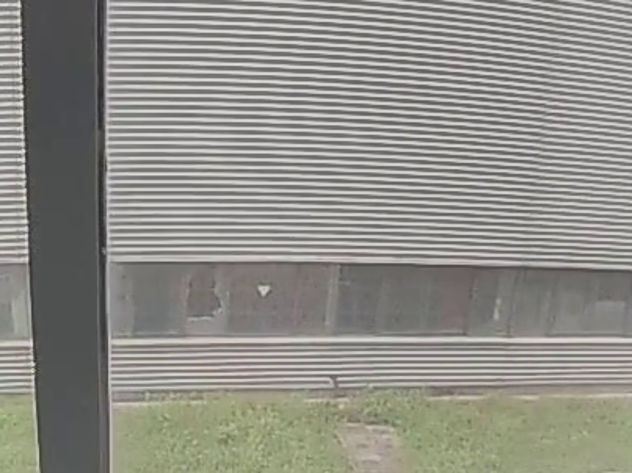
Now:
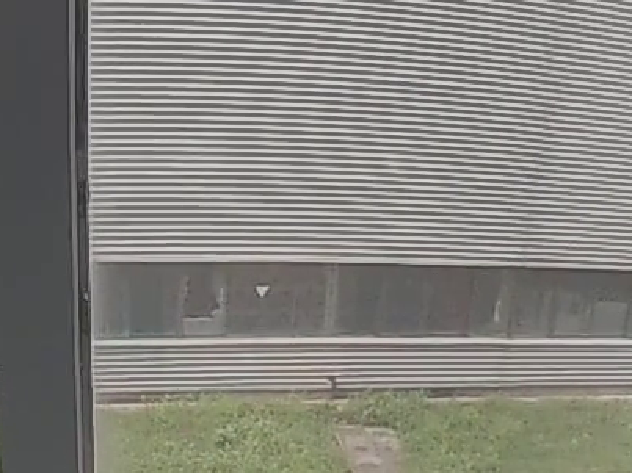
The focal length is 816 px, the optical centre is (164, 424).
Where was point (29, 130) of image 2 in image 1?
[63, 111]
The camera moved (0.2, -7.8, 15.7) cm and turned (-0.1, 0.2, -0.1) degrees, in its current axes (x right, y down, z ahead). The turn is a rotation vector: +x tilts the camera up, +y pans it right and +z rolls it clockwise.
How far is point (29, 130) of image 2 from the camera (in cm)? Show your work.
In image 1: (63, 111)
Lens distortion: too large to triangulate
Depth by eye ≈ 52.9 cm
